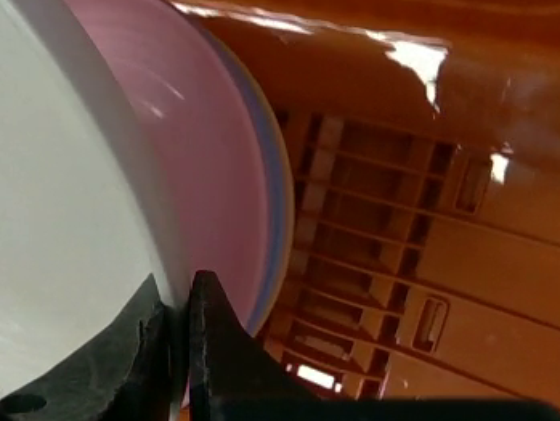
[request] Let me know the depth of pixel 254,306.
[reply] 24.7 centimetres
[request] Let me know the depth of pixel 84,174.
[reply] 13.7 centimetres
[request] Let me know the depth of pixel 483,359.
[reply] 27.5 centimetres
